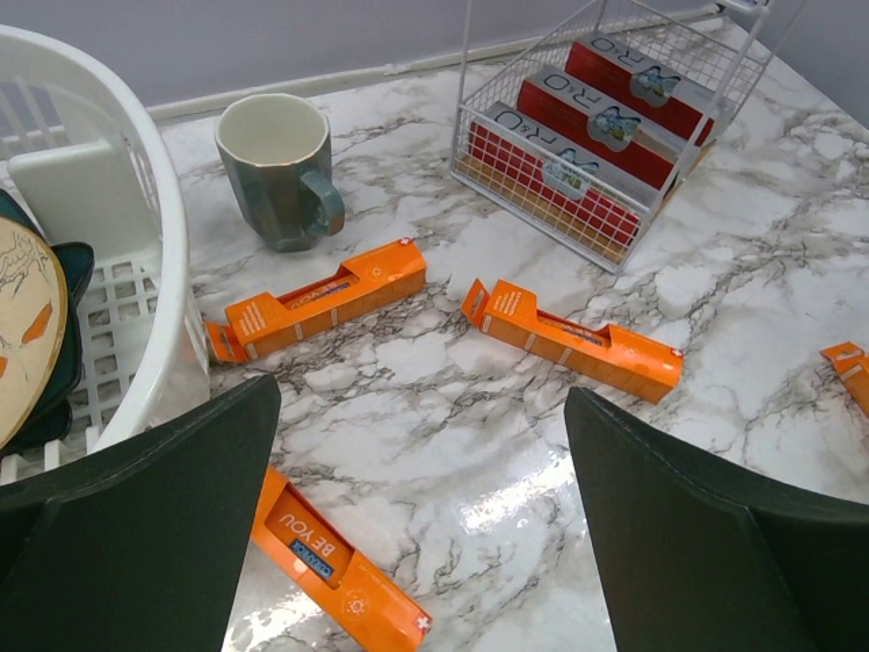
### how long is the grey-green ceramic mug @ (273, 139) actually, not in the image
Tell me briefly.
Looks like 12.6 cm.

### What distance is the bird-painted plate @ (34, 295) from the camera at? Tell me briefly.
Looks like 34.2 cm.

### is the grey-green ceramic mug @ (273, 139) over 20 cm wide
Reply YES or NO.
NO

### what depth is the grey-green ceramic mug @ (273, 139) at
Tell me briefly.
The grey-green ceramic mug @ (273, 139) sits about 42.0 cm away.

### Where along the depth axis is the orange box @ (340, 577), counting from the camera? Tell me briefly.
The orange box @ (340, 577) sits about 31.6 cm away.

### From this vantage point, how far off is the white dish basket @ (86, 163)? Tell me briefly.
38.0 cm or so.

